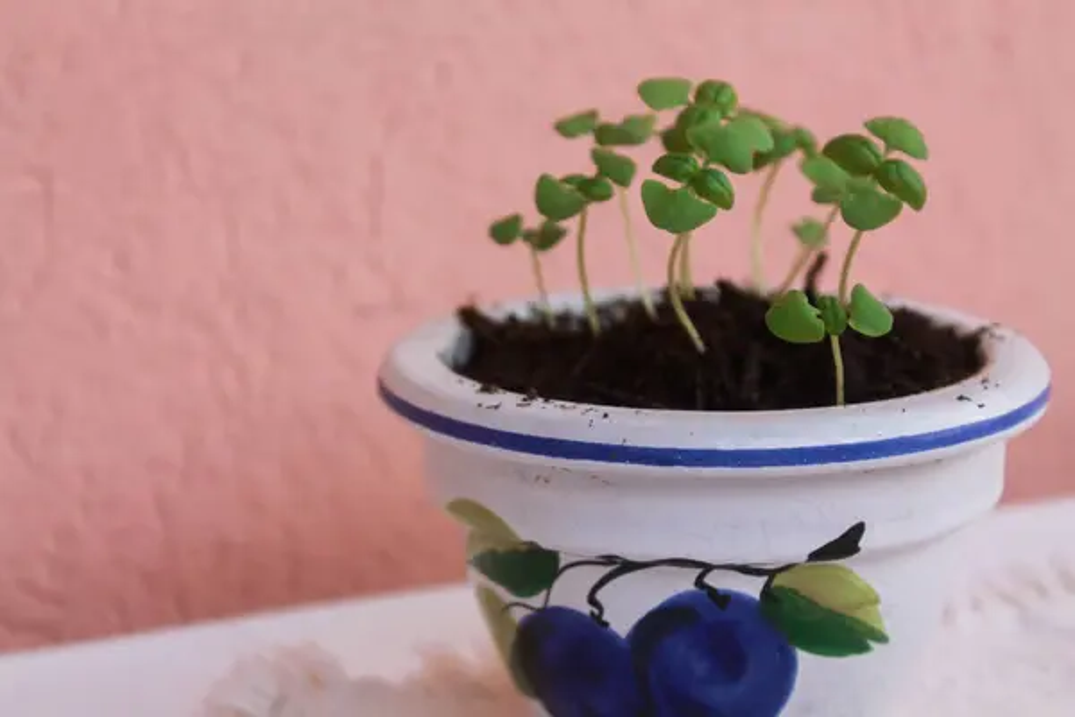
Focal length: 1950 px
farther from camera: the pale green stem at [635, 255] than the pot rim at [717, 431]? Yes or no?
yes
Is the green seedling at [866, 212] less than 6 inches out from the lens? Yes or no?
no
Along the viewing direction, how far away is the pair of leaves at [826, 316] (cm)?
The depth of the pair of leaves at [826, 316] is 28.8 centimetres.
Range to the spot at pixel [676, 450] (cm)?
The spot at pixel [676, 450] lies at roughly 27.6 centimetres from the camera.
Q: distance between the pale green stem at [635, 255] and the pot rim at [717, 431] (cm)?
In the real scene, the pale green stem at [635, 255] and the pot rim at [717, 431] are separated by 8.6 centimetres, point to point.
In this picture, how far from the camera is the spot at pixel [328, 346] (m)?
The spot at pixel [328, 346] is at a depth of 0.437 metres.
